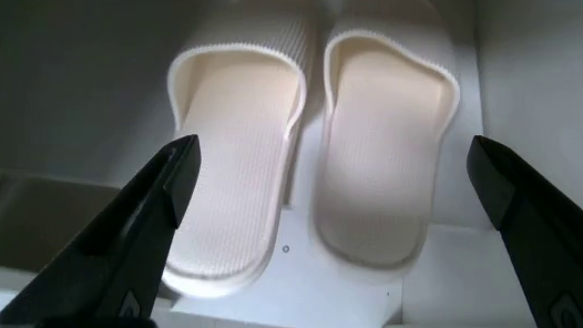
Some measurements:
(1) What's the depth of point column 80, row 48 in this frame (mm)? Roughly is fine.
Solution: 290 millimeters
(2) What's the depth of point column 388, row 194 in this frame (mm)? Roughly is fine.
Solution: 225 millimeters
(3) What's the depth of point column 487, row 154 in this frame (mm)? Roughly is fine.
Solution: 108 millimeters
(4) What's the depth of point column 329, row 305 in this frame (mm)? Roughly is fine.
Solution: 411 millimeters
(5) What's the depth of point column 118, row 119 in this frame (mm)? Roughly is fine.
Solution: 265 millimeters
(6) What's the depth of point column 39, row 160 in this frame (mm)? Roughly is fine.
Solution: 258 millimeters
